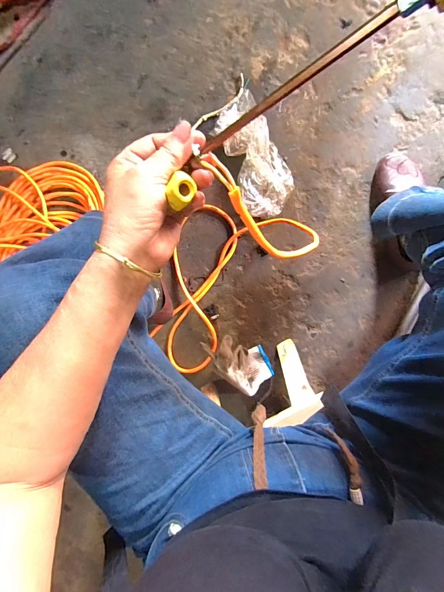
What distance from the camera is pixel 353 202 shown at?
2.100ft

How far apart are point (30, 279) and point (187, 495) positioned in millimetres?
271

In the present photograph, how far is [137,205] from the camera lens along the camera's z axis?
220 millimetres

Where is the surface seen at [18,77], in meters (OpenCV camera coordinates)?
(-0.468, -0.503, 0.687)

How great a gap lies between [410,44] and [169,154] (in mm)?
654

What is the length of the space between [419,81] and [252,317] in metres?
0.583

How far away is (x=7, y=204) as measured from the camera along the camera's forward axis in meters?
0.710

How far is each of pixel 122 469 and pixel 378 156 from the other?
0.705 m

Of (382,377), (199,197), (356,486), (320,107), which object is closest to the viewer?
(199,197)

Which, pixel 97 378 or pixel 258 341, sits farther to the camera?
pixel 258 341

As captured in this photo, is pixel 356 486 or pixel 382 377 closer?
pixel 356 486

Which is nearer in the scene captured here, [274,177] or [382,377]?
[382,377]

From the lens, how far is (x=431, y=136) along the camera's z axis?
0.607 metres

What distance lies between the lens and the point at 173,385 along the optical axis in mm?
362

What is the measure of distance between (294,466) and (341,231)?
50.5 centimetres

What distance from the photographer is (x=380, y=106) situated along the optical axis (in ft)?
2.005

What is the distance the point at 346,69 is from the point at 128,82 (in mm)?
457

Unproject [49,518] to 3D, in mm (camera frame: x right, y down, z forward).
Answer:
(-129, 167, 224)

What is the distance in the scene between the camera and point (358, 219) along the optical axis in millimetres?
642

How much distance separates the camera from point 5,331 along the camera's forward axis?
240 mm

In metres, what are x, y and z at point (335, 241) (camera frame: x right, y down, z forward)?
(0.248, -0.120, 0.656)

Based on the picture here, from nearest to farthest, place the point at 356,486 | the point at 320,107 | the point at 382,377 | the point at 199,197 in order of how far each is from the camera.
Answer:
1. the point at 199,197
2. the point at 356,486
3. the point at 382,377
4. the point at 320,107

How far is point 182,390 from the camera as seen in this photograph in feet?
1.226
